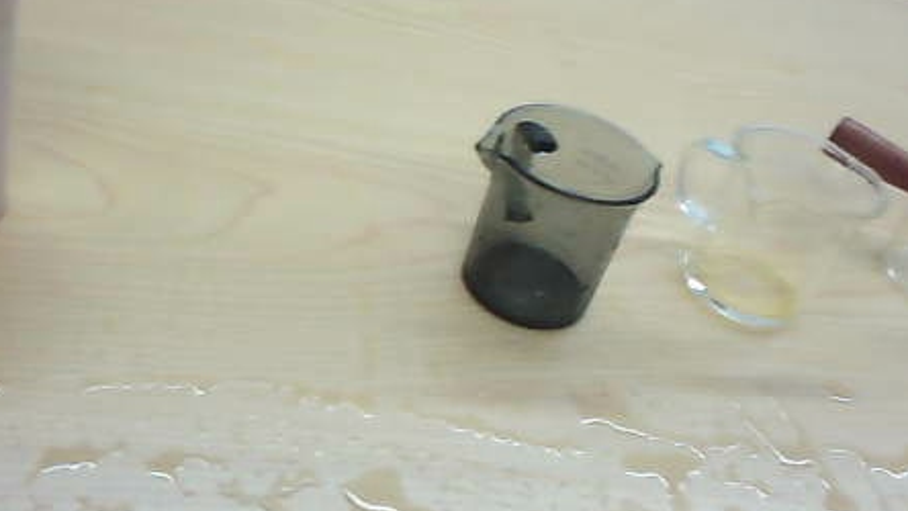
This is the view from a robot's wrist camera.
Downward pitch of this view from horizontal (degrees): 38
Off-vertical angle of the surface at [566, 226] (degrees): 9
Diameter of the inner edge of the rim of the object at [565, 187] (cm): 5.4
